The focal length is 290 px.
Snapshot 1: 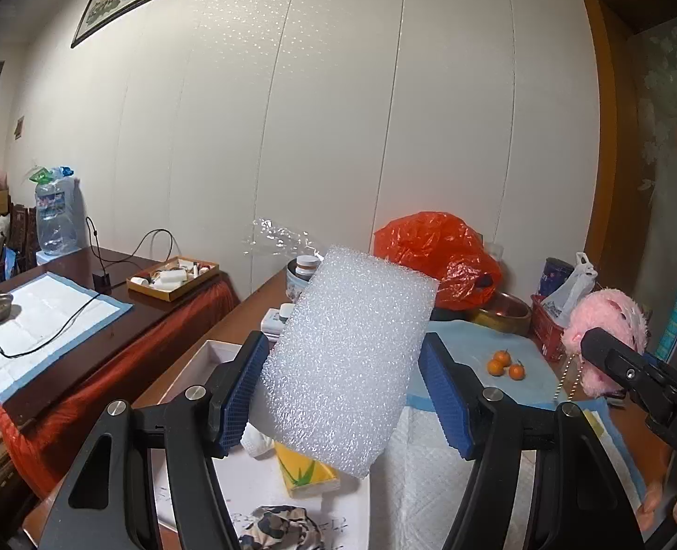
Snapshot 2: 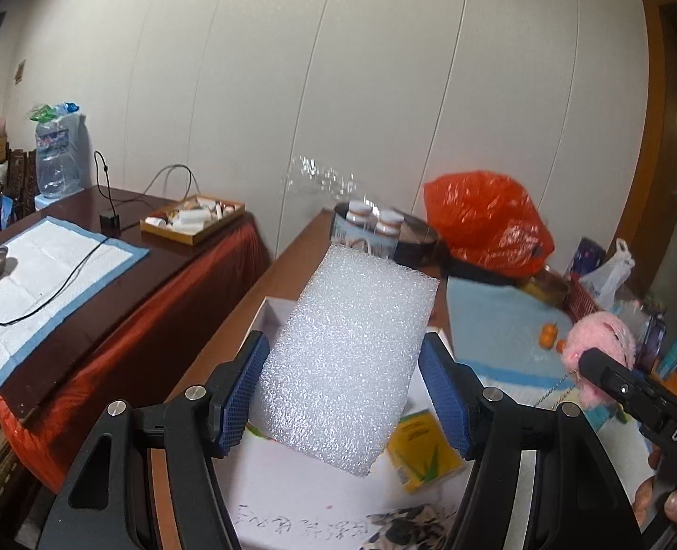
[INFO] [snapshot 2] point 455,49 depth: 0.567 m
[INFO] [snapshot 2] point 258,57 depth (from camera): 0.666 m
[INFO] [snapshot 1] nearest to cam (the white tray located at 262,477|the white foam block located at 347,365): the white foam block
